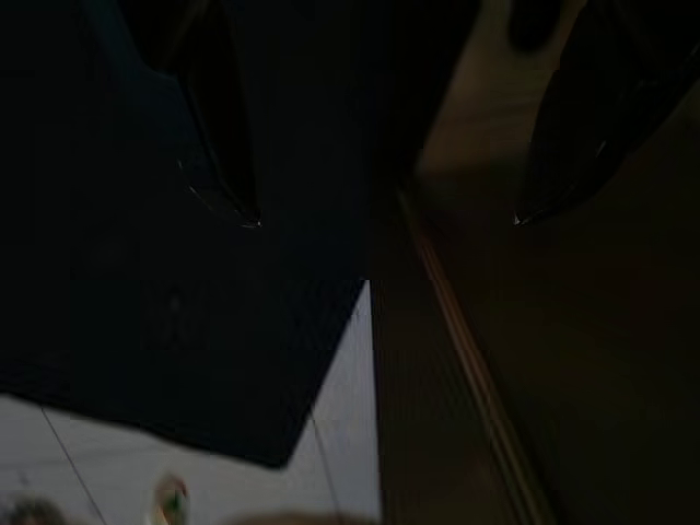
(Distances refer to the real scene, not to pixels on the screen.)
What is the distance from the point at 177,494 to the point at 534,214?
1.02m

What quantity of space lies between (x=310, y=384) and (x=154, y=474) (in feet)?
1.38

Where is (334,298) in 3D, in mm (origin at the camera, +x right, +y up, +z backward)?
(-30, -53, -738)

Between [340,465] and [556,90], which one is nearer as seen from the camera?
[556,90]

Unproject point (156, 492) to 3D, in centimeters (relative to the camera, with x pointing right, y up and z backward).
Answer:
(-41.7, -48.3, -91.8)

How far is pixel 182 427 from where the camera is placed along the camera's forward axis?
84.9 cm

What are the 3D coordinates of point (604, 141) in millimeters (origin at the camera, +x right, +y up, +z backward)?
(46, 23, -78)

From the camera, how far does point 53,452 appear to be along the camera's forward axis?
905 mm

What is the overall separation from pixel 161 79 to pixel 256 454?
3.016 feet

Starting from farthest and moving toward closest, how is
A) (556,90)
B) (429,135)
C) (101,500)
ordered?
(101,500) > (429,135) > (556,90)

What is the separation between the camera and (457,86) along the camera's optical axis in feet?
2.13

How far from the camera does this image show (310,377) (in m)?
0.80

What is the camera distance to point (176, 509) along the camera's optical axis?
0.90m

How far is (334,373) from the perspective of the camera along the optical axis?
31.56 inches

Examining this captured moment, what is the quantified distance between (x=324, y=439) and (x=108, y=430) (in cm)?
43.9

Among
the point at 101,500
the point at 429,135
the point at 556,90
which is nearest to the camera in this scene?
the point at 556,90

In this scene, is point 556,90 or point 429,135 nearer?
point 556,90

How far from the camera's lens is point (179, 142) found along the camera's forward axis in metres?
0.07

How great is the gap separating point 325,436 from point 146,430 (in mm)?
358

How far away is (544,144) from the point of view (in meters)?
0.10

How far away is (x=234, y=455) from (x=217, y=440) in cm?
5.1

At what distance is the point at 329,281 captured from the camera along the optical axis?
2.380ft
